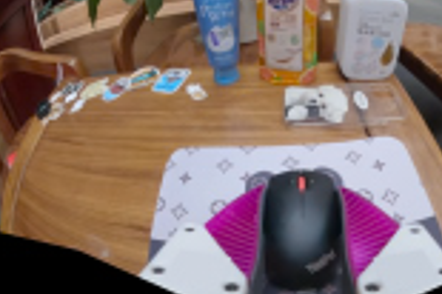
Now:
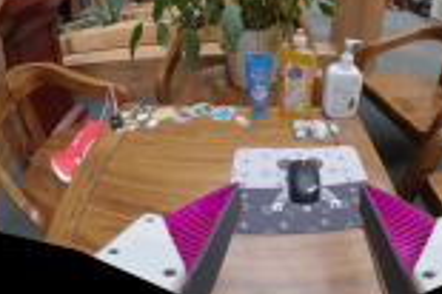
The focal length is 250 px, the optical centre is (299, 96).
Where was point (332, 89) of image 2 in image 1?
[353, 29]
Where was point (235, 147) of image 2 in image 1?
[174, 145]
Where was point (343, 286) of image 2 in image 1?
out of view
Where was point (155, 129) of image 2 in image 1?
[77, 116]
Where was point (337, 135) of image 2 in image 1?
[367, 114]
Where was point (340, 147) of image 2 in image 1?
[375, 139]
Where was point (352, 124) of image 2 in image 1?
[390, 91]
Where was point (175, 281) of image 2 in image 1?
on the gripper
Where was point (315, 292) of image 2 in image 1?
out of view
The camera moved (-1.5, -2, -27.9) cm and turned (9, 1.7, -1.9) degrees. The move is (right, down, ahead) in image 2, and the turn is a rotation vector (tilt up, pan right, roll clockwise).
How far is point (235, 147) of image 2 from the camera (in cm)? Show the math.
Match in image 1: (174, 145)
Lens distortion: too large to triangulate
Estimated depth ≈ 51.7 cm
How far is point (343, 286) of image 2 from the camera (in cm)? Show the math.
Match in image 1: out of view, so can't triangulate
Estimated depth ≈ 26.7 cm
